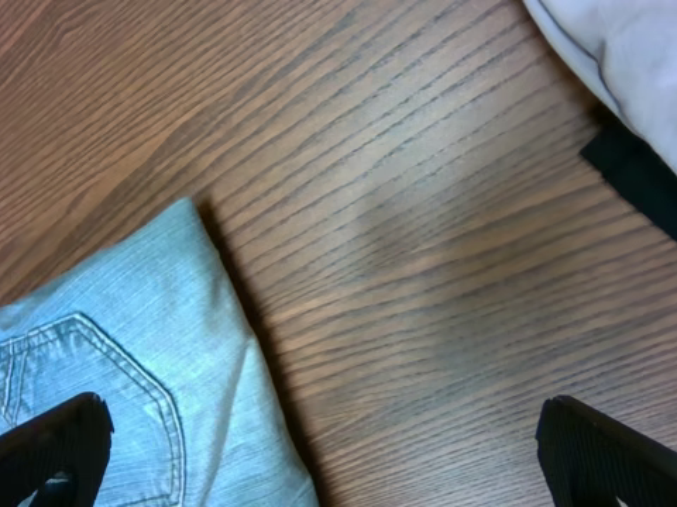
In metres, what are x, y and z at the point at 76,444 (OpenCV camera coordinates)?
(-0.048, 0.035, 0.081)

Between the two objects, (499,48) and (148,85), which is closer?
(499,48)

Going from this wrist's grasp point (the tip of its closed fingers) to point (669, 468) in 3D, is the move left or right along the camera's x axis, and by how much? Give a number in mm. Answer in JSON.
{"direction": "right", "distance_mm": 49}

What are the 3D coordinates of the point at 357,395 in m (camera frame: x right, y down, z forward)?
(0.011, 0.080, 0.260)

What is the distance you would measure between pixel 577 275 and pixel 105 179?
0.266 m

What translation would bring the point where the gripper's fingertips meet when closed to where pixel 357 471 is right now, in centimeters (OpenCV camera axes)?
(1.5, 9.3, 17.4)

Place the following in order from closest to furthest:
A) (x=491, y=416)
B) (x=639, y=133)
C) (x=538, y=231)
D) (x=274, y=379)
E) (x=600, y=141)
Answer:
(x=639, y=133)
(x=600, y=141)
(x=538, y=231)
(x=491, y=416)
(x=274, y=379)

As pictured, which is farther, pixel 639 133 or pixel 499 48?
pixel 499 48

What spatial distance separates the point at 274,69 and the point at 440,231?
0.120 m

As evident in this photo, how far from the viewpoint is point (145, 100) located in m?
0.256

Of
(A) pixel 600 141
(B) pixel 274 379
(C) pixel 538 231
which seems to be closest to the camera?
(A) pixel 600 141

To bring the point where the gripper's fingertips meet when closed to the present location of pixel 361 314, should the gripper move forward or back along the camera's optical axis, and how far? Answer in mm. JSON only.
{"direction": "forward", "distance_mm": 155}

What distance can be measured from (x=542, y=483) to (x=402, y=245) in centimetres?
14.6

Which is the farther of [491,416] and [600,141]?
[491,416]

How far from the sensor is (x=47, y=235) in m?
0.291

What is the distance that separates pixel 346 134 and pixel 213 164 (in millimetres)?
77

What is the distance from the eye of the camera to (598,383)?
22.7cm

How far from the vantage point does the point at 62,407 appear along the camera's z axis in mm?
80

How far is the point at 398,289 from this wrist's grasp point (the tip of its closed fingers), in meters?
0.153

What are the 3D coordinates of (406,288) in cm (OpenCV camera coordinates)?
(3.6, 1.8, 24.1)

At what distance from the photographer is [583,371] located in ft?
0.748

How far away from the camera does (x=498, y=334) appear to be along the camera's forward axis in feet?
0.769

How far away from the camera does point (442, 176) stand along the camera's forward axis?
0.744 feet

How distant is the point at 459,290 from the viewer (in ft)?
0.772

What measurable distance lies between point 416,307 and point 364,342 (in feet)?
0.116

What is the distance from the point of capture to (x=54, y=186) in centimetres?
28.3

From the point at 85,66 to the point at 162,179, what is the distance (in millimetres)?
81
